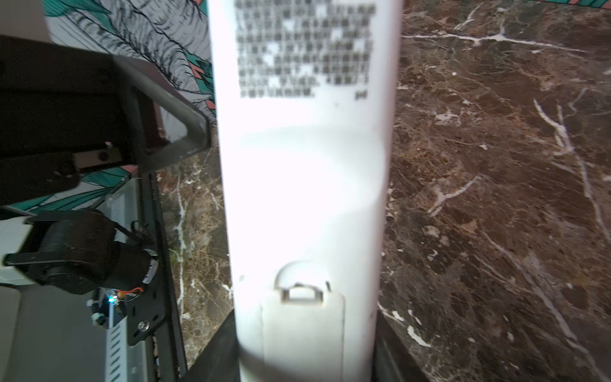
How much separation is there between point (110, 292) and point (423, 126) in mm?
564

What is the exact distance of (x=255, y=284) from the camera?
6.3cm

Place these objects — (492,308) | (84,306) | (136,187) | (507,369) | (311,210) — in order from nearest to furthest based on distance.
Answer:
(311,210), (507,369), (492,308), (84,306), (136,187)

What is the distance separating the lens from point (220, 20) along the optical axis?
5.0cm

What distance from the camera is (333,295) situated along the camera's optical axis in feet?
0.202

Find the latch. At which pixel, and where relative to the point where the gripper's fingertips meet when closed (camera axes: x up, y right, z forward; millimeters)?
[302,294], offset (24, 1, -32)

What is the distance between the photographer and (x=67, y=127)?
4.54 inches

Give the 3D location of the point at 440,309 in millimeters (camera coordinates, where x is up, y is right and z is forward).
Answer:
(-101, 133, 207)

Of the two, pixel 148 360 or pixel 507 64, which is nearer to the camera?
pixel 148 360

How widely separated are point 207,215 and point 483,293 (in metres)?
0.390

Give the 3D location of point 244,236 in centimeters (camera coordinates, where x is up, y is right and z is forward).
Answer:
(-1.0, -1.7, 6.0)

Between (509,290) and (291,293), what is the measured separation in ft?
0.784

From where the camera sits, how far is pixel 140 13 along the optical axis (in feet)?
1.346

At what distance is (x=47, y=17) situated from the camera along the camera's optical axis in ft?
1.180

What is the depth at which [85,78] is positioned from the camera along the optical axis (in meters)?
0.117

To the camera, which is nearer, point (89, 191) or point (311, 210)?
point (311, 210)

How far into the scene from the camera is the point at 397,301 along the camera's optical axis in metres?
0.222

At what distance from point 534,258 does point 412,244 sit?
0.336ft
